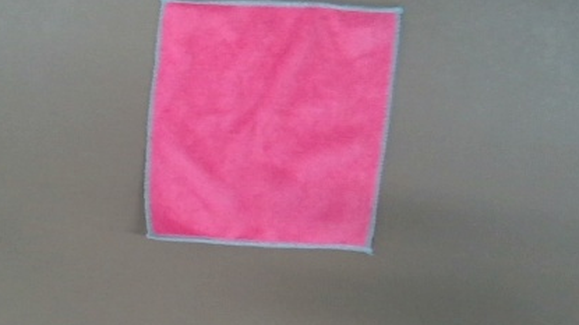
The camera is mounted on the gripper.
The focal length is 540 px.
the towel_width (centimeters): 23.1
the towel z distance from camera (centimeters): 52.3
